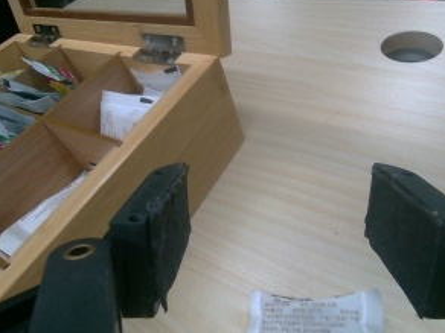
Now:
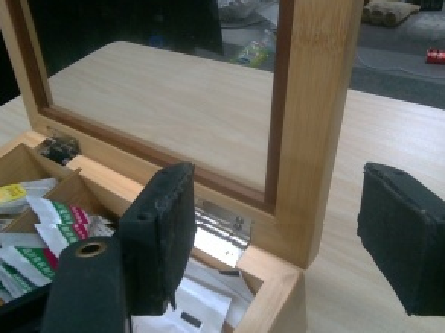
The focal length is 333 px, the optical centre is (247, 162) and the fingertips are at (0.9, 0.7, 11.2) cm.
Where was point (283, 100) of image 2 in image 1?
out of view
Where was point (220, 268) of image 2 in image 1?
[164, 68]
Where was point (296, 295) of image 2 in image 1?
[213, 72]
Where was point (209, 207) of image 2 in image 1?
[153, 37]
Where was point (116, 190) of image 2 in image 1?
[88, 49]
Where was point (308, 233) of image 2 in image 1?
[217, 25]
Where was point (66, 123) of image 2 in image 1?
[46, 15]
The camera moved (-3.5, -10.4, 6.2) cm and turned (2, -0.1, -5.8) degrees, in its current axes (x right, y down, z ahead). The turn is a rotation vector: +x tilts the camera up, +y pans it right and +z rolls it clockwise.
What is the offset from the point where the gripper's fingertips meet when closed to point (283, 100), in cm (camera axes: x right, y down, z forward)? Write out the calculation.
Same point in image 1: out of view, so can't triangulate
Depth by eye ≈ 11.7 cm
Right of the camera = (x − centre x) × depth ÷ focal length = (283 − 247) × 11.7 ÷ 333 = 1.3 cm
Down from the camera = (y − centre y) × depth ÷ focal length = (100 − 162) × 11.7 ÷ 333 = -2.2 cm
From the fingertips = (right, down, depth) − fingertips = (1.3, -2.2, 11.7) − (0.9, 0.7, 11.2) = (0.4, -2.9, 0.5) cm
Between the fingers? no
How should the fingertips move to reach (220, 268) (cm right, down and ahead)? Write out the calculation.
Same point in image 1: (164, 68)
Lens distortion: small
Corrected for the turn = (164, 68) rotated by (-2, 0.1, 5.8) degrees = (175, 73)
Disparity in y = 73 − 268 = -195 px
Pixels from centre = 73 − 162 = -89 px
Depth = (focal length × move down − pixels from centre × move ahead) ÷ disparity = (333 × (-10.4) − (-89) × 6.2) ÷ (-195) = (-3463.2 − (-551.8)) ÷ (-195) = -2911.4 ÷ (-195) = 14.9 cm
Right of the camera = (x − centre x) × depth ÷ focal length = (220 − 247) × 14.9 ÷ 333 = -1.2 cm
Down from the camera = (y − centre y) × depth ÷ focal length = (268 − 162) × 14.9 ÷ 333 = 4.7 cm
From the fingertips = (right, down, depth) − fingertips = (-1.2, 4.7, 14.9) − (0.9, 0.7, 11.2) = (-2.1, 4.0, 3.7) cm
Between the fingers? no
